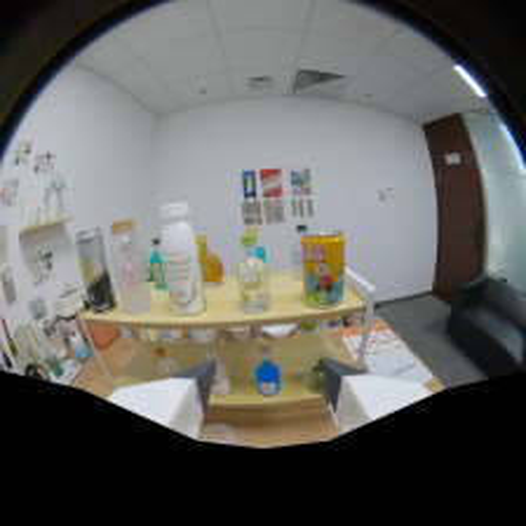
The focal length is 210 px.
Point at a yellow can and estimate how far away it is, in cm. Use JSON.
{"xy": [322, 268], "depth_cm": 23.7}
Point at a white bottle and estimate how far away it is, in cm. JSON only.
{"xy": [179, 259], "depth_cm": 24.2}
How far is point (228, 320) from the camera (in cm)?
24.4
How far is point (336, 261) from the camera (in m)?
0.234
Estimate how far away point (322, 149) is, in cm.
185.0
